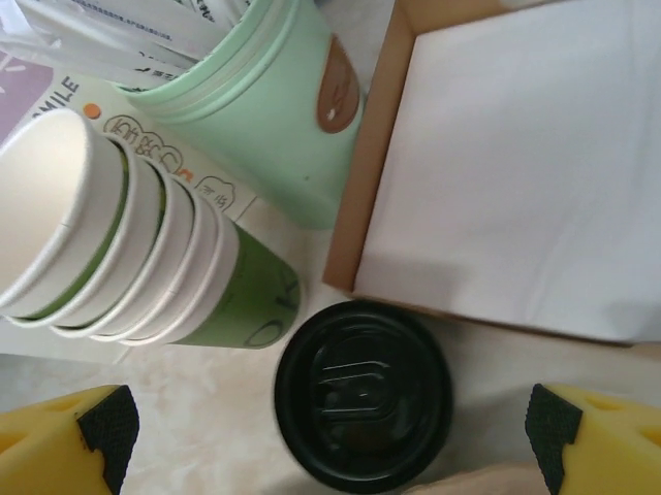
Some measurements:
Suppose the stacked cups at pixel x=124, y=248 got nudged directly away from the takeout coffee at pixel x=362, y=392. Would it move to the right or left in the image?
Left

Suppose the takeout coffee at pixel x=362, y=392 is rotated so it points at the stacked cups at pixel x=124, y=248. Does it then point right or left in the camera's view?
Left

